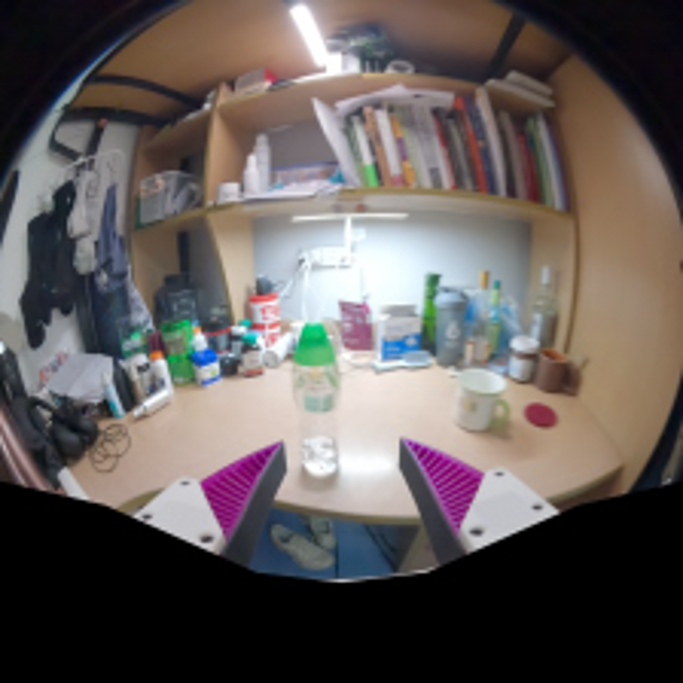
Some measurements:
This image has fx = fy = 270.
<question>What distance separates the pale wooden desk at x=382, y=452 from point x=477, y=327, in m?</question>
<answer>about 0.461 meters</answer>
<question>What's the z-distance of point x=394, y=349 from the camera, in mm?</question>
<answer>about 764 millimeters</answer>
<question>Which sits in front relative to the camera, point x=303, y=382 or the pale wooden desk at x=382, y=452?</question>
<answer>point x=303, y=382</answer>
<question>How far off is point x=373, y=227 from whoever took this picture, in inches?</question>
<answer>about 35.2 inches</answer>
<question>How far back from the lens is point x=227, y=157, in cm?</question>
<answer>about 60.3 centimeters</answer>
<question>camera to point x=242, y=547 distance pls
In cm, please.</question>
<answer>about 7.0 centimeters</answer>
